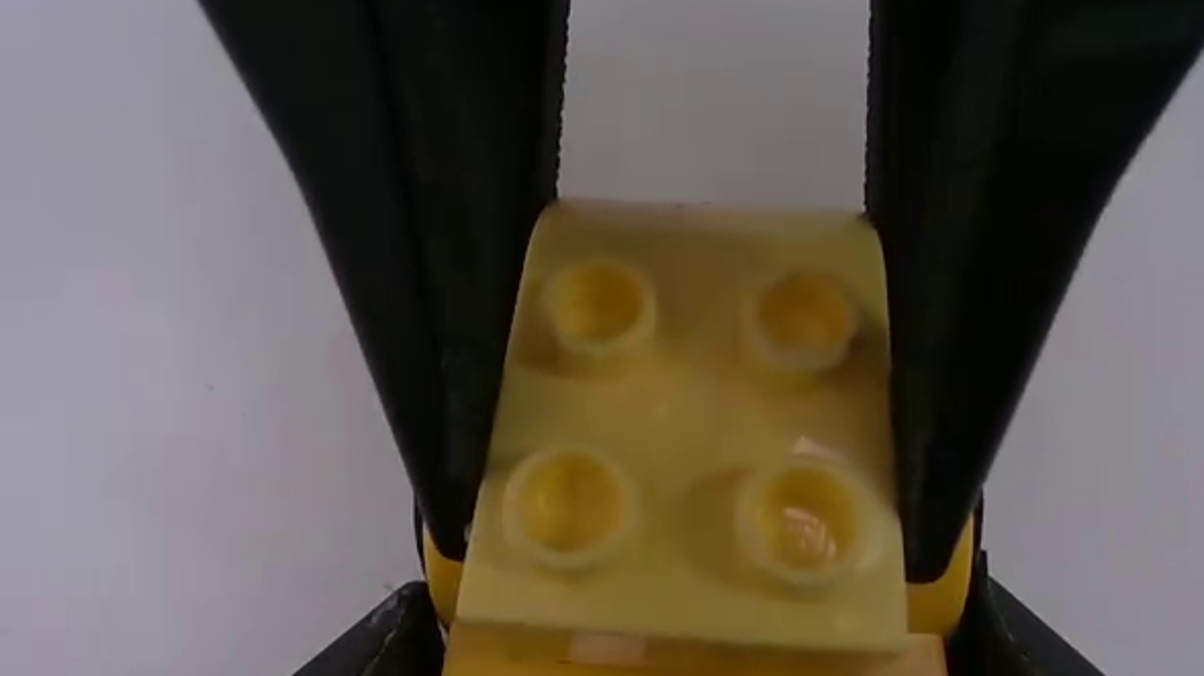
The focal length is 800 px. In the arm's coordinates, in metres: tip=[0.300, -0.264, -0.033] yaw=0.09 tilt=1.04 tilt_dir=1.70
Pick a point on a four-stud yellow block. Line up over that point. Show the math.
Four-stud yellow block: at (683, 489)
Going straight down, the gripper lands at: (675, 632)
Error right in the picture ≈ 0.003 m
Error up in the picture ≈ 0.002 m
Picture right, in the arm's axes = (cos(yaw), sin(yaw)) = (cos(0.09), sin(0.09)) = (0.996, 0.090)
Picture up, in the arm's axes = (-sin(yaw), cos(yaw)) = (-0.090, 0.996)
Move = error right × picture right + error up × picture up = 0.003 × (0.996, 0.090) + 0.002 × (-0.090, 0.996) = (0.003, 0.002) m
Goal = tip + move = (0.300, -0.264) + (0.003, 0.002) = (0.303, -0.262) m
Length of the move = √(0.003² + 0.002²) = 0.004 m
Lined up already (within 0.02 m)? 0.004 < 0.02, so yes
